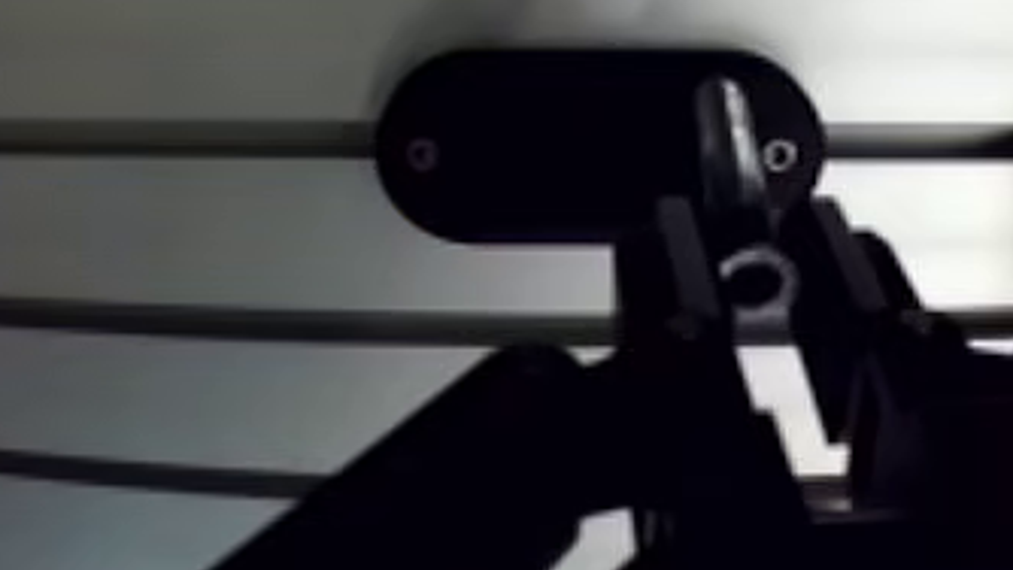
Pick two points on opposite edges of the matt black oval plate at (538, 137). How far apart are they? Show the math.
True size ≈ 10.4 cm
Edges: (374, 147), (823, 147)
Apparent size = 823 - 374 = 449 px
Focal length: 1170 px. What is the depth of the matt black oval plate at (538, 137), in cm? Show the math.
Distance = focal length × true size / apparent size = 1170 × 10.4 / 449 = 27.1 cm
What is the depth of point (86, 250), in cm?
28.7
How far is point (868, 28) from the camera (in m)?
0.268
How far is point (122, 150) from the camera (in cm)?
28.3
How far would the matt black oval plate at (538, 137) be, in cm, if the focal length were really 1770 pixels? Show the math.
Distance = focal length × true size / apparent size = 1770 × 10.4 / 449 = 41.0 cm
